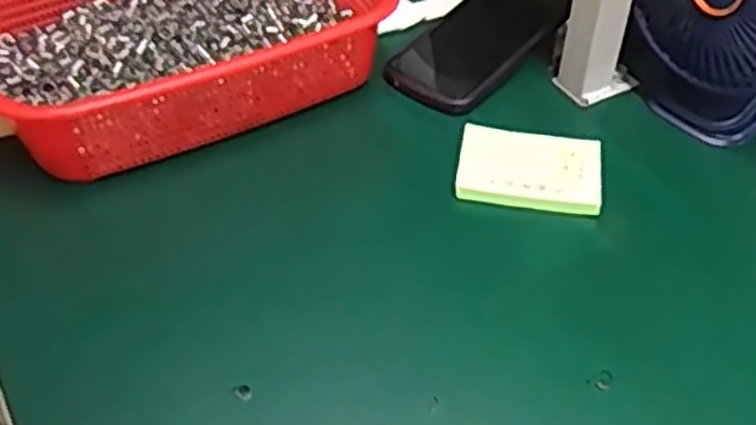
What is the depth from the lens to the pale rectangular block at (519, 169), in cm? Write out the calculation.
Edge pixels: (458, 161), (601, 180)
Real size across the view ≈ 9.8 cm
Size in the image = √((601 - 458)² + (180 - 161)²) = 144 px
Focal length ≈ 820 px
Distance = focal length × real size / size in the image = 820 × 9.8 / 144 = 55.8 cm
